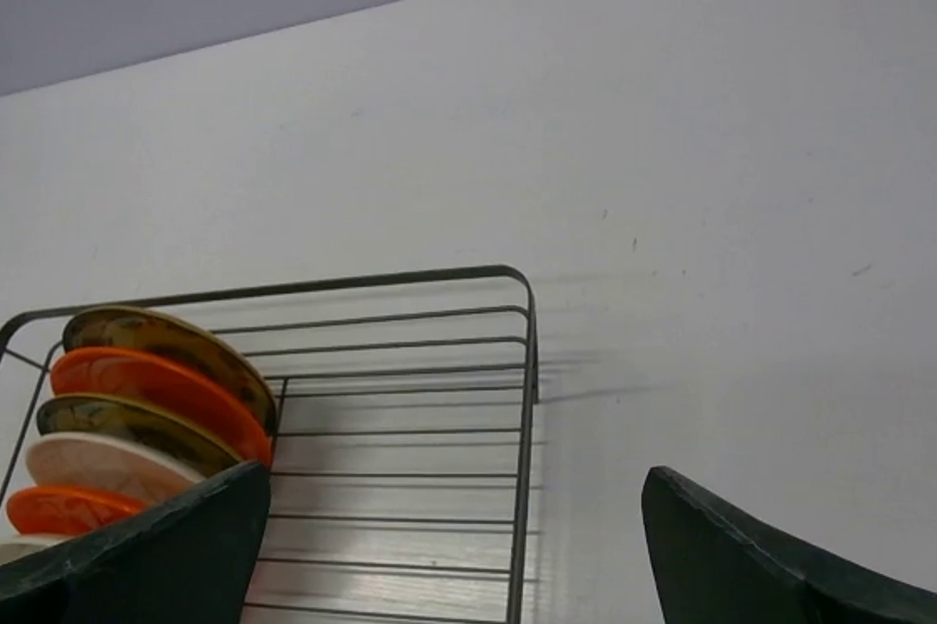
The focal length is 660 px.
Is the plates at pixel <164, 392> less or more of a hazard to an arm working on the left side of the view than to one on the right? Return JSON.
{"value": "more"}
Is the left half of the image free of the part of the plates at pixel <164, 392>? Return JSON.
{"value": "no"}
